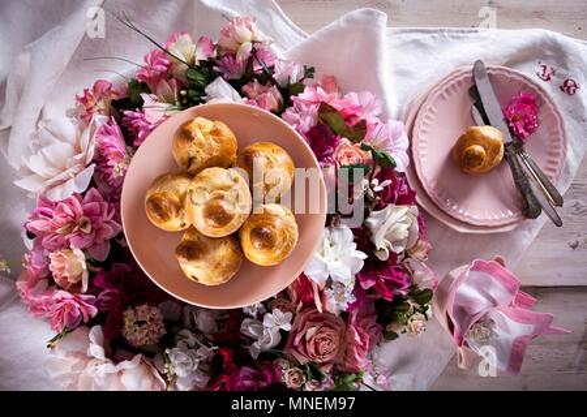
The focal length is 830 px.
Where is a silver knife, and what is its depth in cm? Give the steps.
Pixel: (508, 140)
Endpoints: (475, 61), (535, 218)
Apparent span = √((535 − 475)² + (218 − 61)²) = 168 px
Physical span ≈ 23.2 cm
Distance = focal length × physical span ÷ apparent span = 830 × 23.2 ÷ 168 = 114.6 cm
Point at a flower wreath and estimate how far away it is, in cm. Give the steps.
Pixel: (181, 334)
Endpoints: (25, 224), (428, 248)
Apparent span = √((428 − 25)² + (248 − 224)²) = 404 px
Physical span ≈ 49.8 cm
Distance = focal length × physical span ÷ apparent span = 830 × 49.8 ÷ 404 = 102.3 cm
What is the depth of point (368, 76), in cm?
114.8
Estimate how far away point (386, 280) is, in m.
1.024
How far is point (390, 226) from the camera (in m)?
1.005
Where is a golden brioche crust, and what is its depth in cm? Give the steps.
Pixel: (218, 202)
Endpoints: (210, 236), (226, 170)
Apparent span = √((226 − 210)² + (236 − 170)²) = 68 px
Physical span ≈ 7.3 cm
Distance = focal length × physical span ÷ apparent span = 830 × 7.3 ÷ 68 = 89.1 cm
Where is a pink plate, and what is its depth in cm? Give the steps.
Pixel: (166, 244)
Endpoints: (140, 265), (309, 150)
Apparent span = √((309 − 140)² + (265 − 150)²) = 204 px
Physical span ≈ 23.5 cm
Distance = focal length × physical span ÷ apparent span = 830 × 23.5 ÷ 204 = 95.6 cm
